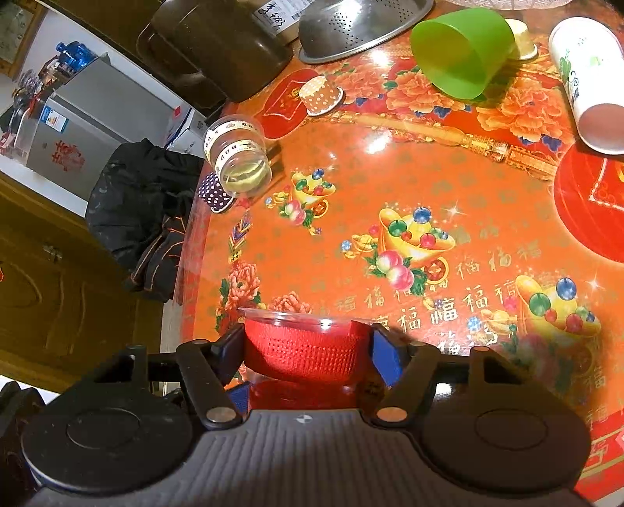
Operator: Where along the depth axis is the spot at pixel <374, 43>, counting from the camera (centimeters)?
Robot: 30.1
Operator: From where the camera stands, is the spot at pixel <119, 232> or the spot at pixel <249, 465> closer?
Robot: spot at pixel <249, 465>
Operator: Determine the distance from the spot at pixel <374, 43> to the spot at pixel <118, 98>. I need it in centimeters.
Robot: 147.2
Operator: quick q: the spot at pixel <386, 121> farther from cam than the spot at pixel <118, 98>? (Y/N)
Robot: N.
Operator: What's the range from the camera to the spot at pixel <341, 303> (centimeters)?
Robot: 19.7
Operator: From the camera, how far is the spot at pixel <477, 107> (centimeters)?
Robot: 18.3
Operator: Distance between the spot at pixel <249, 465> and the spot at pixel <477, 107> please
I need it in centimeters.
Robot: 26.2
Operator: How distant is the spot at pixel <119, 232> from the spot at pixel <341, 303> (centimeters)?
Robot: 106.3
